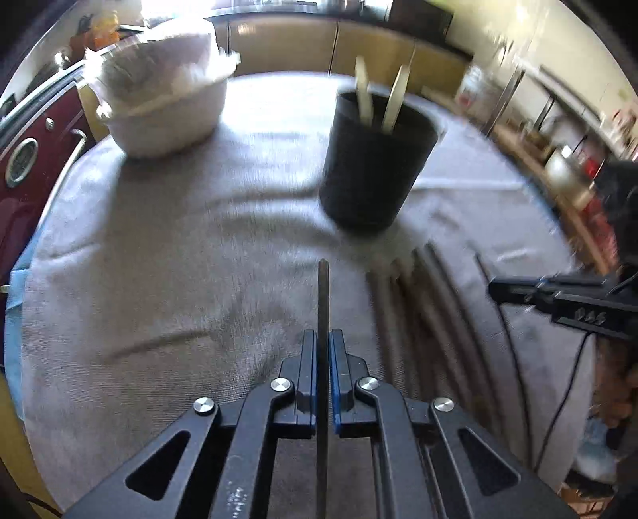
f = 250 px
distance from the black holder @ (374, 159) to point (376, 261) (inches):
3.2
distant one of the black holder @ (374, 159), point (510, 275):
point (510, 275)
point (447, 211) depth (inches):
9.6
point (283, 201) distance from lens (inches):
8.4
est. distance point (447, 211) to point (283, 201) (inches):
7.1
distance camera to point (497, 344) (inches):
6.9
